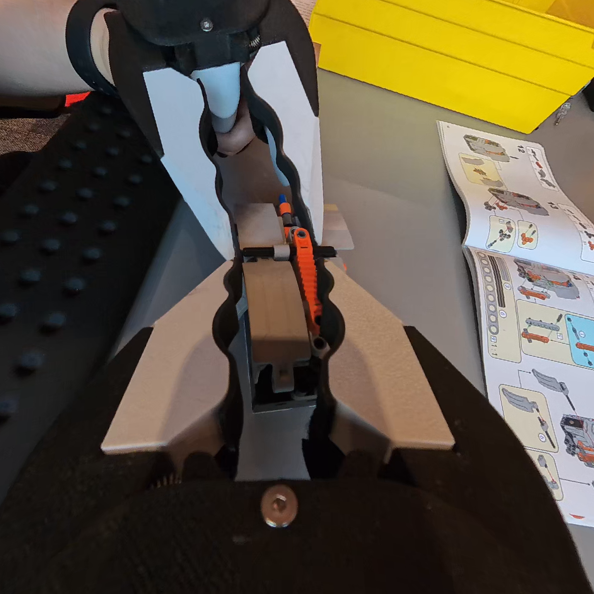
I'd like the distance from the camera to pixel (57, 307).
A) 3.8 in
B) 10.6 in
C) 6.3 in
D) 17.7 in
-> C
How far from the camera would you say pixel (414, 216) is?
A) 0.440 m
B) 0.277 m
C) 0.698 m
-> B
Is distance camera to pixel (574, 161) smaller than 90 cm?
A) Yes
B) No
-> A
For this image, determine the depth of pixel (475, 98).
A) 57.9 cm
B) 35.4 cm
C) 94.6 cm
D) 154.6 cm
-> B
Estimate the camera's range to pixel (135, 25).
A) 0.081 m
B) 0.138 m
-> B
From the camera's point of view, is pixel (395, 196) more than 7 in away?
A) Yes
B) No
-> A
